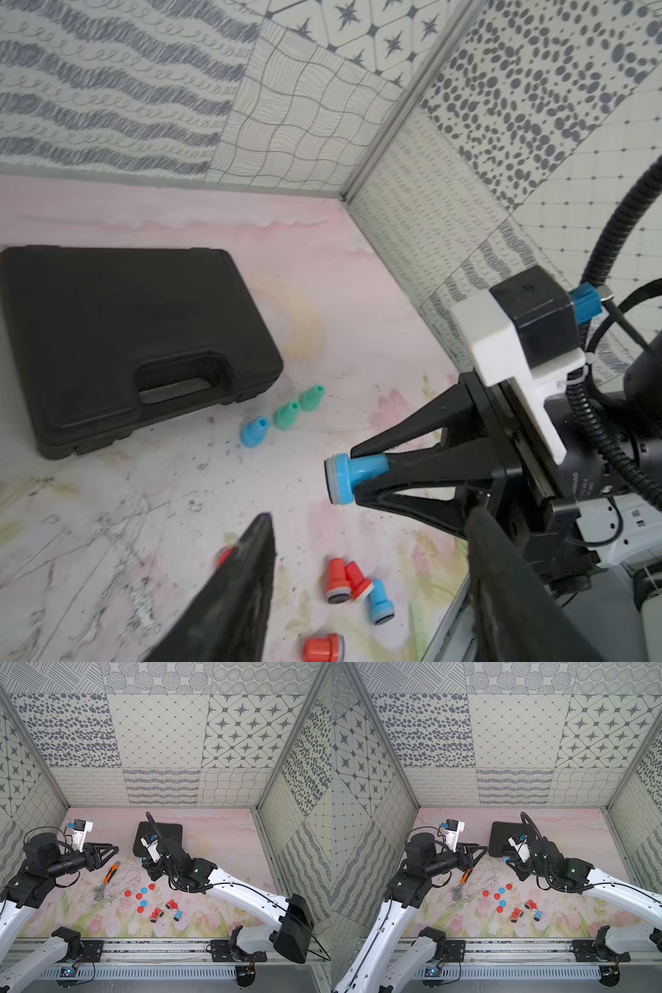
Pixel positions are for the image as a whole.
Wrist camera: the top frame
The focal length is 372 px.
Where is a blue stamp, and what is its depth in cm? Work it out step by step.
Location: (354, 476)
Edge pixels: (327, 481), (379, 475)
Apparent size = sqrt((379 - 327)**2 + (481 - 475)**2) = 52 px
Physical size ~ 3.0 cm
Distance = focal length * physical size / apparent size = 372 * 3.0 / 52 = 21.5 cm
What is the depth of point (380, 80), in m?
0.76
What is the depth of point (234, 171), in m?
0.71
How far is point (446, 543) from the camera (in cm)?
52.9
